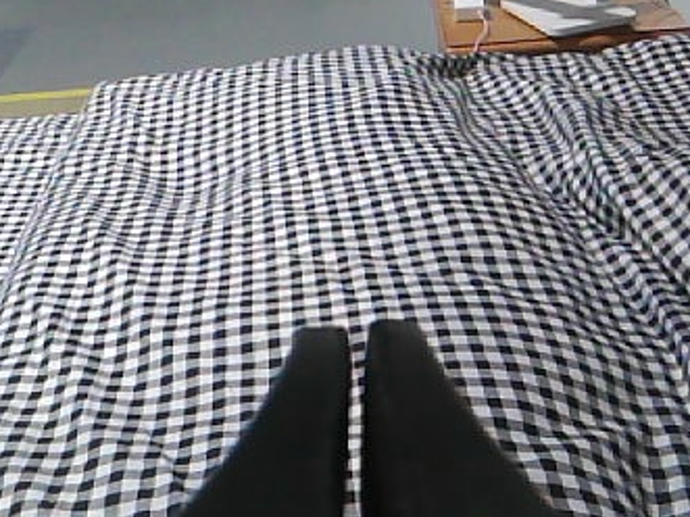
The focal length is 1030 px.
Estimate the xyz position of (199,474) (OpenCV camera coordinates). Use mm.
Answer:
(-93, 137, 684)

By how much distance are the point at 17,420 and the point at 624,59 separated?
38.63 inches

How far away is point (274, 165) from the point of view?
1124mm

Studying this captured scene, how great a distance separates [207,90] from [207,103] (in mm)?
46

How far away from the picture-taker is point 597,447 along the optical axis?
702 millimetres

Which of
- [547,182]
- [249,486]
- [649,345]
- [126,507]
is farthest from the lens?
[547,182]

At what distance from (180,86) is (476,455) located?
1349mm

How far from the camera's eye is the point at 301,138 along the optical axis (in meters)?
1.162

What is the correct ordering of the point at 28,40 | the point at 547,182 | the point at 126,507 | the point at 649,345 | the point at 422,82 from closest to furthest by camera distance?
1. the point at 126,507
2. the point at 649,345
3. the point at 547,182
4. the point at 422,82
5. the point at 28,40

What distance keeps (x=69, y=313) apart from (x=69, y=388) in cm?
11.0

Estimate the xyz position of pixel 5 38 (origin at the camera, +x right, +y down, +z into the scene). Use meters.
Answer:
(-1.250, -0.811, 3.761)

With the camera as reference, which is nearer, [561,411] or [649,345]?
[561,411]

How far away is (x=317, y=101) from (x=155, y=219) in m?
0.282

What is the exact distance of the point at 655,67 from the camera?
4.511ft

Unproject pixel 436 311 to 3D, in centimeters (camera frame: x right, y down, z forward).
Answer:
(7.3, 4.1, 81.7)

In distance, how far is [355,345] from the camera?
0.109 m

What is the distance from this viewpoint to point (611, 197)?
1.016 metres

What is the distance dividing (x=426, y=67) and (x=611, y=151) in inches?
14.19

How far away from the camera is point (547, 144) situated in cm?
118.8

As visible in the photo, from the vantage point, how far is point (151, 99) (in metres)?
1.371

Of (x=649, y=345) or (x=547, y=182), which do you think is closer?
(x=649, y=345)

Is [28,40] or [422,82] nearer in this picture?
[422,82]

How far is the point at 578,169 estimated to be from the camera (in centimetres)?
109.4
